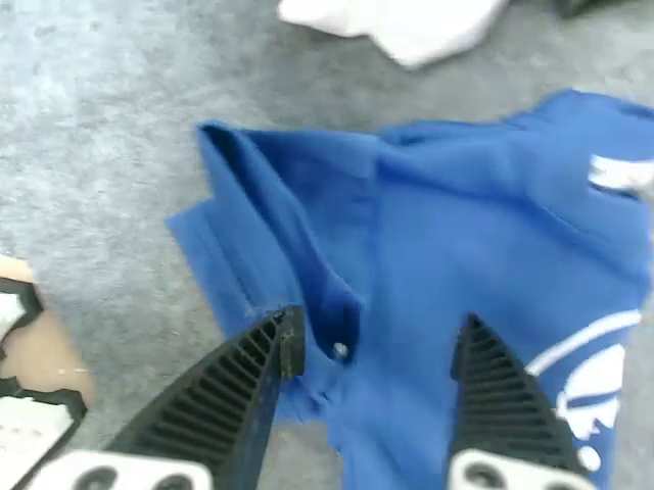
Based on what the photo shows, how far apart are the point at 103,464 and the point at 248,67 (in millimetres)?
160

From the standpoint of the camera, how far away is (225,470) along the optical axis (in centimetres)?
7.7

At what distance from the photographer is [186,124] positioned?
0.632 ft

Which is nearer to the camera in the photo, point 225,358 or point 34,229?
point 225,358

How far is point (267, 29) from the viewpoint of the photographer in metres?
0.19

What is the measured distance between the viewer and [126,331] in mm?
209

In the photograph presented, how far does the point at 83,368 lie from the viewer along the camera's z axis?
0.21 meters

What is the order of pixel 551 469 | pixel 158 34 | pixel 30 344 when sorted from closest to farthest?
pixel 551 469 → pixel 158 34 → pixel 30 344

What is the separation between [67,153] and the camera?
0.19 meters

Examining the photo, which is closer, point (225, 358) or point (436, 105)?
point (225, 358)

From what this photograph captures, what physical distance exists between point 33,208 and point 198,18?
0.344 feet

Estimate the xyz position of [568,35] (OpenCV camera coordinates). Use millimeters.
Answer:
(98, -89, 195)

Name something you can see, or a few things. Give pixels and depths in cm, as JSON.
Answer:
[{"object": "crumpled blue shirt", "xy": [460, 226], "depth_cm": 19.7}, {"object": "white garment", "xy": [409, 25], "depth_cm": 16.4}, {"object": "grey-covered table", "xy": [93, 123], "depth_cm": 19.0}]

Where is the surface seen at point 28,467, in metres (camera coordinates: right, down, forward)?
(-0.142, 0.102, 0.210)

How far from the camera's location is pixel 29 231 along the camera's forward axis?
195mm

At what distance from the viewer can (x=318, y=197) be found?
0.19 metres

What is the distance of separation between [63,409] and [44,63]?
15.1cm

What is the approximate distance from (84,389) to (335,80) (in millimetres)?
183
